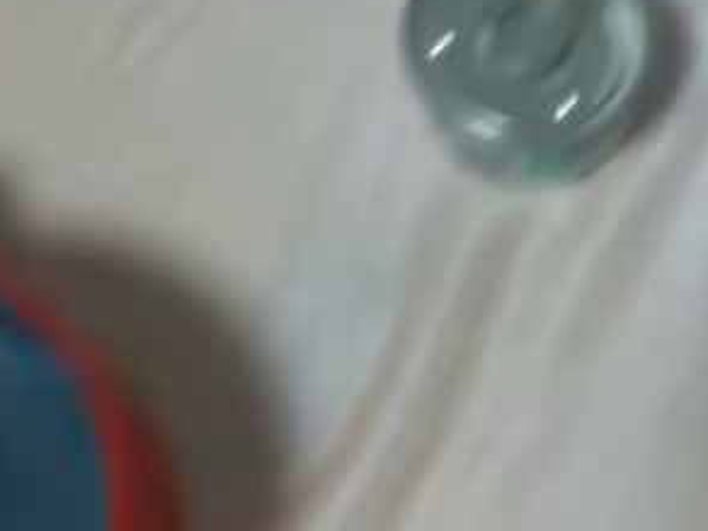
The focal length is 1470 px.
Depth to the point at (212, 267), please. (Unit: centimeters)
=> 41.6 centimeters.
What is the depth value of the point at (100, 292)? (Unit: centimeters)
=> The depth is 41.8 centimeters.
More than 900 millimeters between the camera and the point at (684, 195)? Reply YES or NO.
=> NO
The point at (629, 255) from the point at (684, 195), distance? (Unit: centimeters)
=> Close to 2.4 centimeters.
